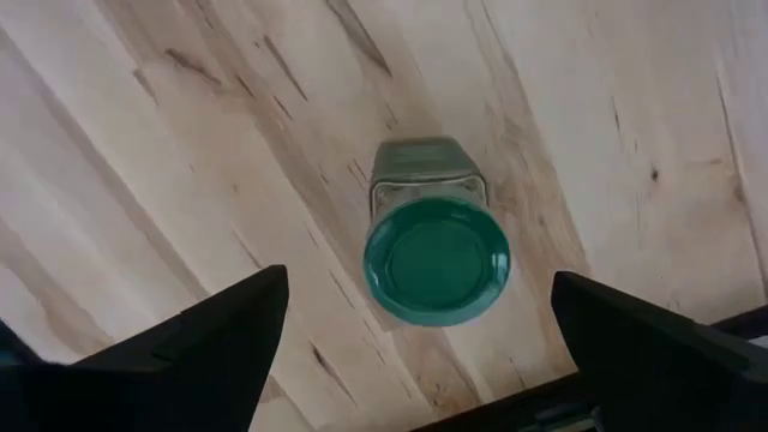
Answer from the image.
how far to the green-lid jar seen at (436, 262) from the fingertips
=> about 1.1 cm
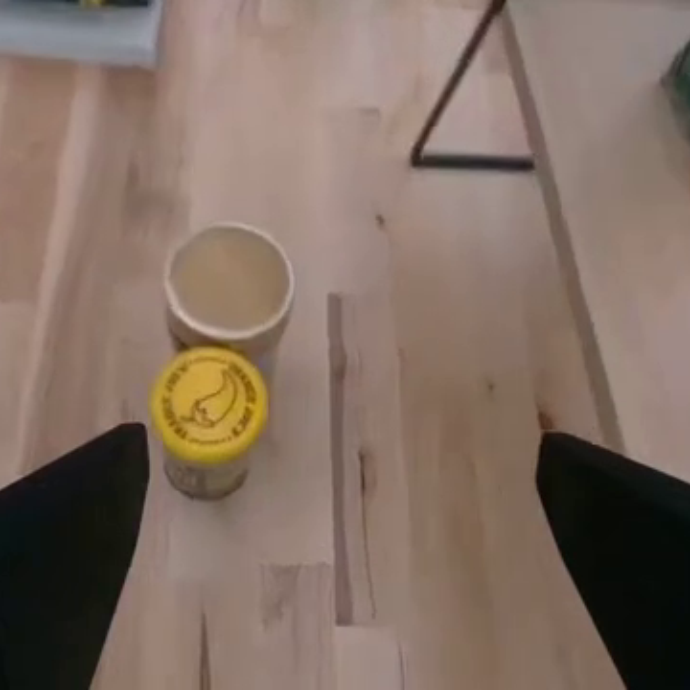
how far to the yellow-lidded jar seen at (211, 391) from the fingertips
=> about 15.0 cm
